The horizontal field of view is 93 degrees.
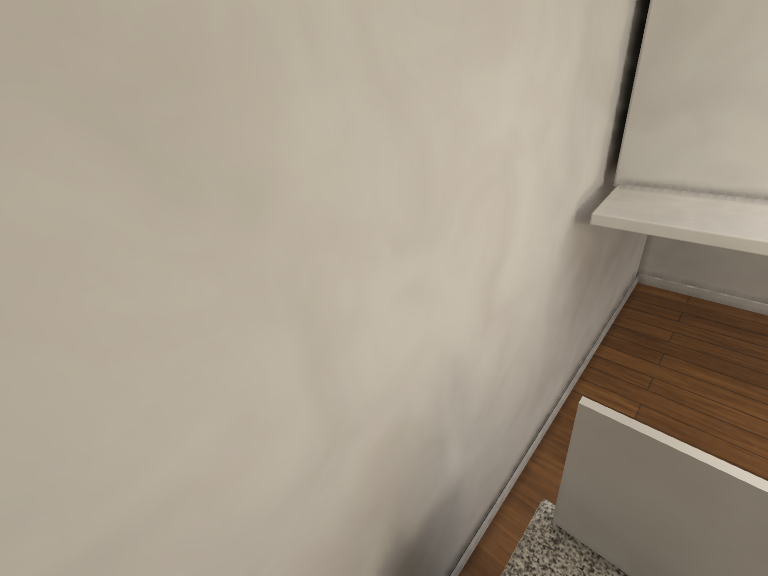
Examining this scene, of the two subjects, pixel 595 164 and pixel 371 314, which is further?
pixel 595 164

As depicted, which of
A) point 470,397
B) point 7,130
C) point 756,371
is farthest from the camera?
point 756,371

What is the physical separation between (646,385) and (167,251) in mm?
2854

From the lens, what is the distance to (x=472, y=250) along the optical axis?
947 millimetres

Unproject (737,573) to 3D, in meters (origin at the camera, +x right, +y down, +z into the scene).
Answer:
(0.658, 0.532, 0.679)

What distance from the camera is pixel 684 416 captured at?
217.6 centimetres

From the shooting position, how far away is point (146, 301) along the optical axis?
1.392 feet

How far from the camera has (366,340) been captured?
742 mm

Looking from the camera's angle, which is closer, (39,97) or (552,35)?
(39,97)

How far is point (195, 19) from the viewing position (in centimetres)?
37.7

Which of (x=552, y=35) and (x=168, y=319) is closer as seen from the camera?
(x=168, y=319)

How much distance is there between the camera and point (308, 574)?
0.85 metres

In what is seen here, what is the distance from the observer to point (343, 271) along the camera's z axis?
0.64 m

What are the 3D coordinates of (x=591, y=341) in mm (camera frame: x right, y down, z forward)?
(1484, 383, 2609)

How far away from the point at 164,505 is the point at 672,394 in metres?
2.80

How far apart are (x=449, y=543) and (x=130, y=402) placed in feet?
5.32

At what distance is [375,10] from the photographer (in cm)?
52.6

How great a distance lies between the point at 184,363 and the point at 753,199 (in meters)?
1.78

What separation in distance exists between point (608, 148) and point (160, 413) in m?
1.78

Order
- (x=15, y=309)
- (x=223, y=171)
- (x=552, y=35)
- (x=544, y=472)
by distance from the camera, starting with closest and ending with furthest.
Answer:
1. (x=15, y=309)
2. (x=223, y=171)
3. (x=552, y=35)
4. (x=544, y=472)

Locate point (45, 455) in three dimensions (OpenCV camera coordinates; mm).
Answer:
(-369, 183, 398)

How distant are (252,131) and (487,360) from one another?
3.472 ft

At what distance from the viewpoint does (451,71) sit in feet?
2.24
